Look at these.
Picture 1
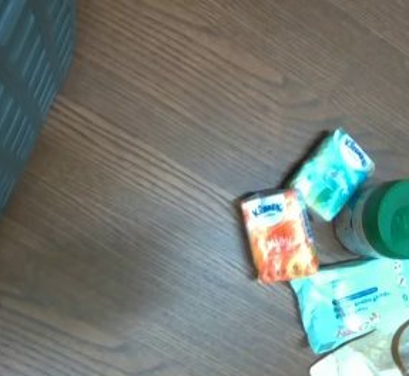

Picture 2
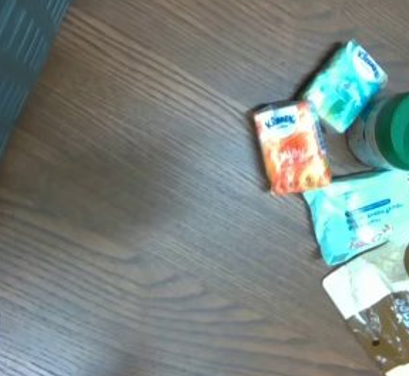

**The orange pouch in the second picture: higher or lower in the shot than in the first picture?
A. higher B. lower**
A

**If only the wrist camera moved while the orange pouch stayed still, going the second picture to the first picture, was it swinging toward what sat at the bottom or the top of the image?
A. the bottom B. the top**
B

